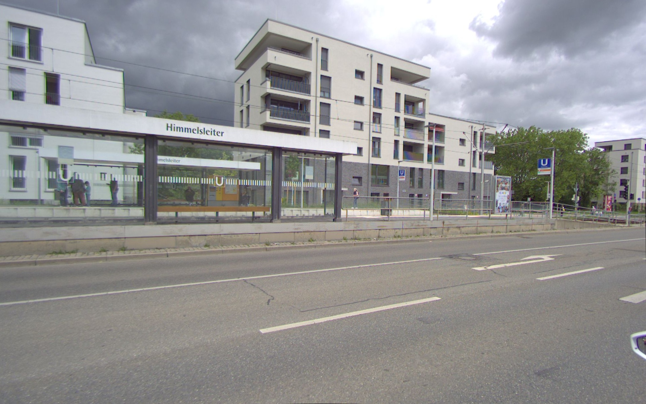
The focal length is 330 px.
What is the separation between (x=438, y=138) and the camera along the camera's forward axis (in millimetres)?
47036

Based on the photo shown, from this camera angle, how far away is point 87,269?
7166 millimetres

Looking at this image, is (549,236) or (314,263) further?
(549,236)

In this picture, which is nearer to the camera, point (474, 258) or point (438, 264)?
point (438, 264)

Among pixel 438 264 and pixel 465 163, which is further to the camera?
pixel 465 163

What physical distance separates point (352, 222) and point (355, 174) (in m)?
27.7

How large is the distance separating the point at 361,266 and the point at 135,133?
653cm

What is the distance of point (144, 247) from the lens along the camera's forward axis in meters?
8.66

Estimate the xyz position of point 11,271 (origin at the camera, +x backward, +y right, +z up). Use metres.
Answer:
(-6.77, -6.42, -1.32)

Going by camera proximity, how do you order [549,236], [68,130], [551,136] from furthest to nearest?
[551,136] → [549,236] → [68,130]

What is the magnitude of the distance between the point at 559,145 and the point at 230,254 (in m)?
78.8

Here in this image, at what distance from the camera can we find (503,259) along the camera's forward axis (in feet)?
29.3

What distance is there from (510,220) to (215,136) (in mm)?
15260

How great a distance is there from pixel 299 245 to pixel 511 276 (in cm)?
588

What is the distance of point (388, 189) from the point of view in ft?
138

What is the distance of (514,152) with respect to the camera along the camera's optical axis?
74.5 meters

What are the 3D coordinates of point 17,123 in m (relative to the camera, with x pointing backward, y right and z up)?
(-7.41, -6.89, 1.74)

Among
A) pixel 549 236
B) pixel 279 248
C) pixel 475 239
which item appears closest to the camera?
pixel 279 248

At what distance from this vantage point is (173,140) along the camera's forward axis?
29.7 feet

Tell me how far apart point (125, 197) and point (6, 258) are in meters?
2.59

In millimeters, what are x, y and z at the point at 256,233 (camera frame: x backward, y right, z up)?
(-10249, -2122, -875)

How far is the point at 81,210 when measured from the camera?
615 inches

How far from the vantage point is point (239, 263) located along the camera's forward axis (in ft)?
26.5
